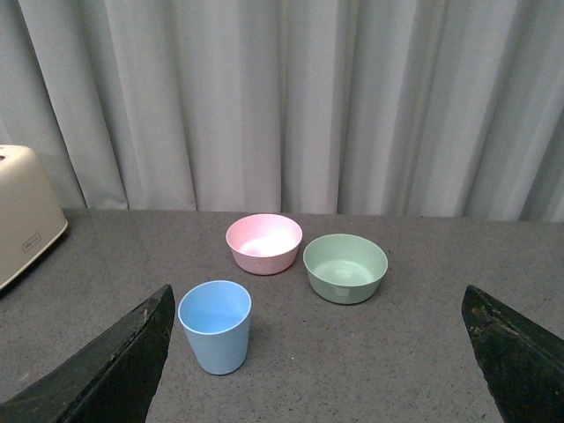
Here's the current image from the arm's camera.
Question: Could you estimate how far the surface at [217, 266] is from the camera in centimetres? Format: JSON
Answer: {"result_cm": 56.0}

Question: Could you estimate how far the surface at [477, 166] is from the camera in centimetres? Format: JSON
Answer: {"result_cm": 66.4}

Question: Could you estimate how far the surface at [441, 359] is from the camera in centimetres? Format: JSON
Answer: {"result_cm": 40.8}

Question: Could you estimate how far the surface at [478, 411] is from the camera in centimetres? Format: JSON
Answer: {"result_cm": 35.5}

